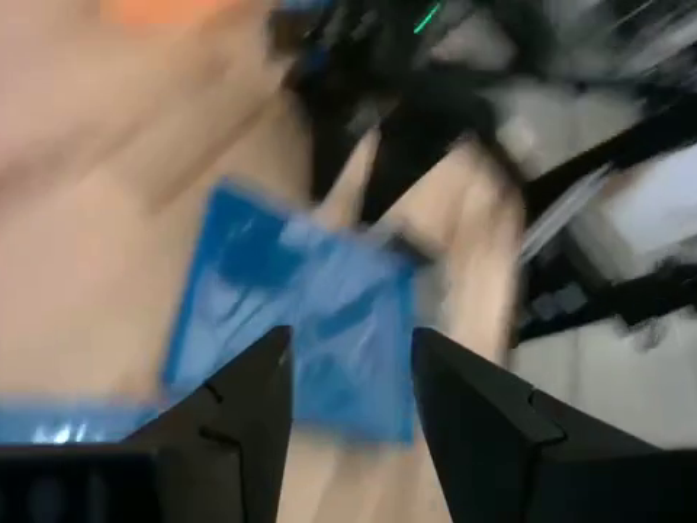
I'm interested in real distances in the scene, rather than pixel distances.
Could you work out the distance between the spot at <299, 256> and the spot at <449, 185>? 269mm
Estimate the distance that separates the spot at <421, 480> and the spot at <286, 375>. 301mm
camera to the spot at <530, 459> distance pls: 62mm
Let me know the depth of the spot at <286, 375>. 88mm
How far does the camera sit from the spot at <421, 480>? 347mm
